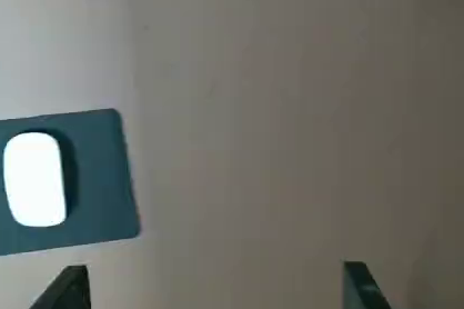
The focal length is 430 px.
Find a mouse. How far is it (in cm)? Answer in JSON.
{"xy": [33, 180], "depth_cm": 47.7}
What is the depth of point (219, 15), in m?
0.472
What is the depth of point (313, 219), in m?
0.550
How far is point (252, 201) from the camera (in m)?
0.534
